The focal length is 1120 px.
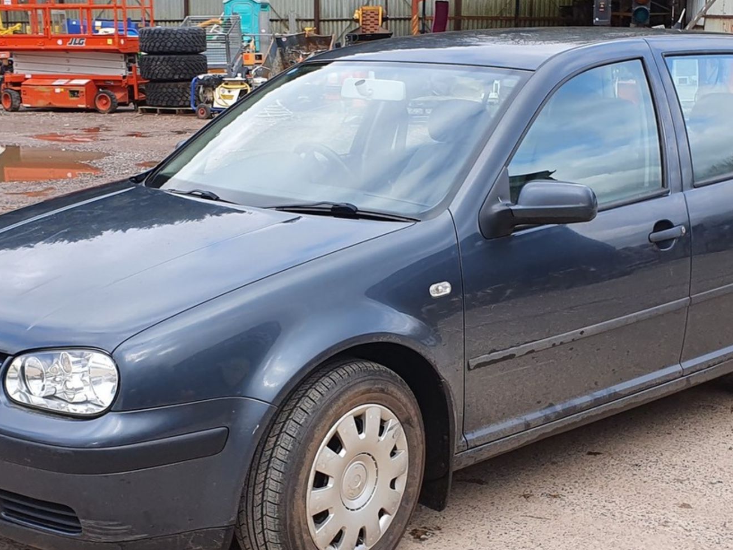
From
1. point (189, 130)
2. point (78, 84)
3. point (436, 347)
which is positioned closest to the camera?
point (436, 347)

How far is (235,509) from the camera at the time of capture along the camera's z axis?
306 cm

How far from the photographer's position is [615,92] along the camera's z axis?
4.20 meters

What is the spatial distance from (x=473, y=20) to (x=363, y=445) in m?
29.1

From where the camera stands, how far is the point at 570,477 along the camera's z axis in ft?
14.0

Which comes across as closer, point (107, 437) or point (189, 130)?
point (107, 437)

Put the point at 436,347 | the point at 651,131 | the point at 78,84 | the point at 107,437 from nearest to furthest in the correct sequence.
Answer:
1. the point at 107,437
2. the point at 436,347
3. the point at 651,131
4. the point at 78,84

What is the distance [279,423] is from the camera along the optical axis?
10.2 feet

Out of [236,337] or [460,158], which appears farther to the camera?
[460,158]

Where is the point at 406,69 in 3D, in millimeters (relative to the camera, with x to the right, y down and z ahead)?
(151, -773, 4227)

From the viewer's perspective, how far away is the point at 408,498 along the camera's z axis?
11.4ft

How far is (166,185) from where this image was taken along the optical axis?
4265mm

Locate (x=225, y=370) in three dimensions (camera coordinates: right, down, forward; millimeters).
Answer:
(-377, 256, 2999)

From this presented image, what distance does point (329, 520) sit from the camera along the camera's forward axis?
323 centimetres

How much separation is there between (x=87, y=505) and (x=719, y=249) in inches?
104

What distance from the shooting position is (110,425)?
2878mm

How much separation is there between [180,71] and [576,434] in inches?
686

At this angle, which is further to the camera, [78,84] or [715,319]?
[78,84]

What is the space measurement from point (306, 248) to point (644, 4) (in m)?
23.5

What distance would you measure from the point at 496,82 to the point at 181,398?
5.68 feet

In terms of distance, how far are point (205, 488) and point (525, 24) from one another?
29.9m

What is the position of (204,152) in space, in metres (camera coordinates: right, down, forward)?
(-0.64, -0.48, 4.45)

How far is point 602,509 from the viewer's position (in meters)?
3.96
